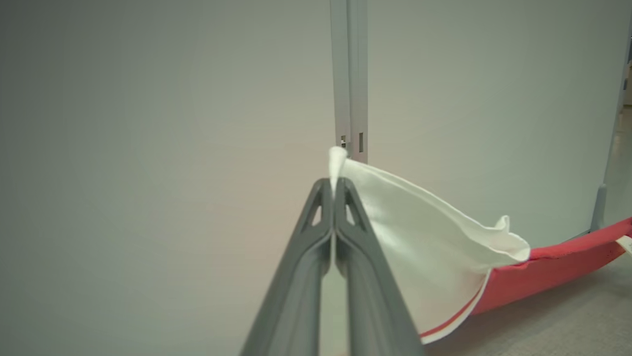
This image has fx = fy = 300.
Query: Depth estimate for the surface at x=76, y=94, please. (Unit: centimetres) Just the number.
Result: 33.8
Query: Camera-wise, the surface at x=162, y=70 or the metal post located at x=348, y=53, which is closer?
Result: surface at x=162, y=70
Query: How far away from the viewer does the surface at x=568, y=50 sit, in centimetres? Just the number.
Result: 70.3
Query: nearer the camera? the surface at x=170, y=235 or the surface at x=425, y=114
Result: surface at x=170, y=235
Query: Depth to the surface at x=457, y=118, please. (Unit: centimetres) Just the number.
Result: 59.8
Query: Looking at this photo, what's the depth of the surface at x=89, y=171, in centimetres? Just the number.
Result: 36.0
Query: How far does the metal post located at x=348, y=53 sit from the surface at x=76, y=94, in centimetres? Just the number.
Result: 36.9
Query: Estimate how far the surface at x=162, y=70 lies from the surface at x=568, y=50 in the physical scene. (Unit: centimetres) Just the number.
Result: 91.4
